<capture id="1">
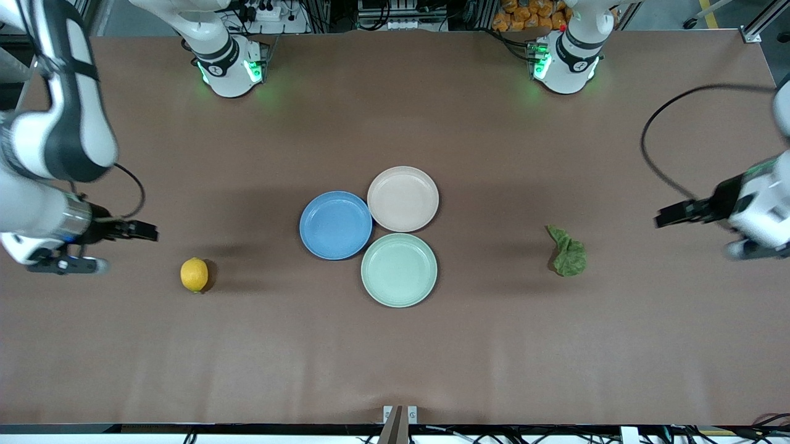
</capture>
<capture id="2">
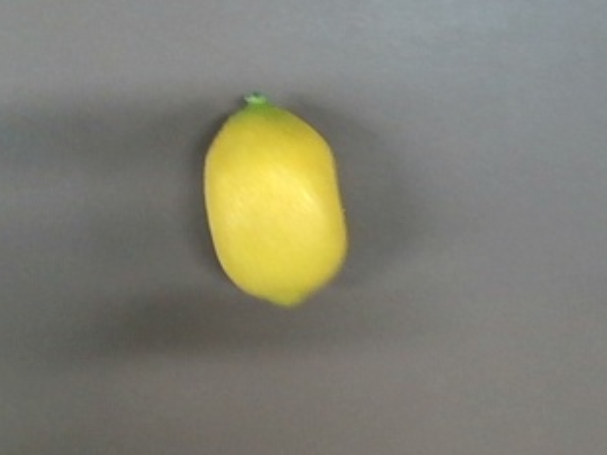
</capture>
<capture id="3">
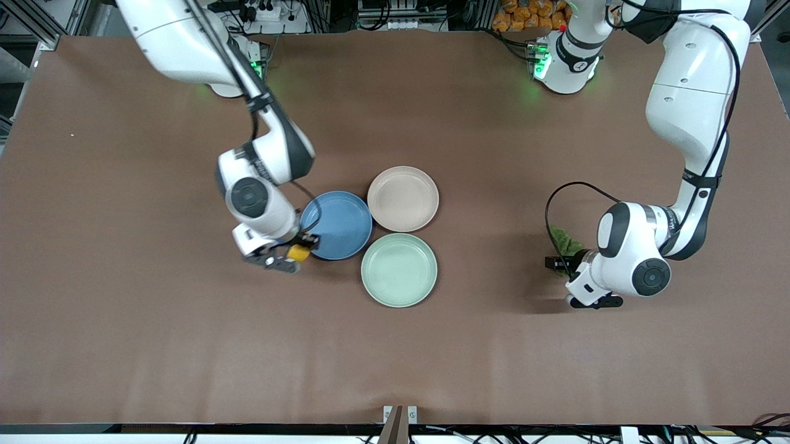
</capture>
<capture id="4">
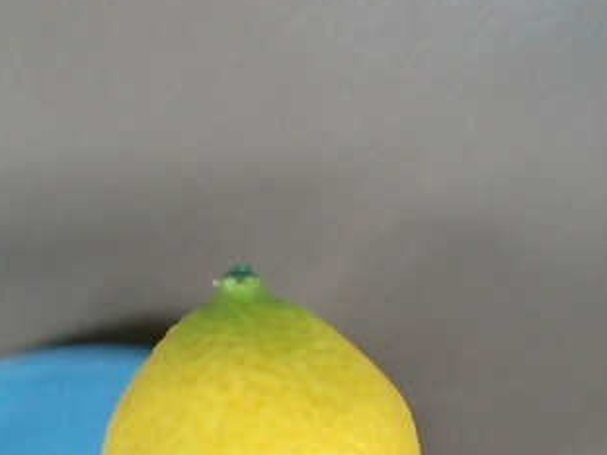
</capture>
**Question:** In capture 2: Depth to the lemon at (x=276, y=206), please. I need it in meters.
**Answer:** 0.309 metres or so.

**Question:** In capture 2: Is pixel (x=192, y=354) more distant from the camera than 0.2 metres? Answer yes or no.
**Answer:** Yes

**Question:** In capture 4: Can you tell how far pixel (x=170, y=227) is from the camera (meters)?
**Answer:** Roughly 0.216 metres.

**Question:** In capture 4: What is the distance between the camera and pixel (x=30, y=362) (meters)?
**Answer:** About 0.208 metres from the camera.

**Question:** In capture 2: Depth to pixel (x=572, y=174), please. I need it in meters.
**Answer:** Looks like 0.354 metres.

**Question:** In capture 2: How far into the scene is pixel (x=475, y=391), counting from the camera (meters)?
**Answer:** 0.381 metres or so.

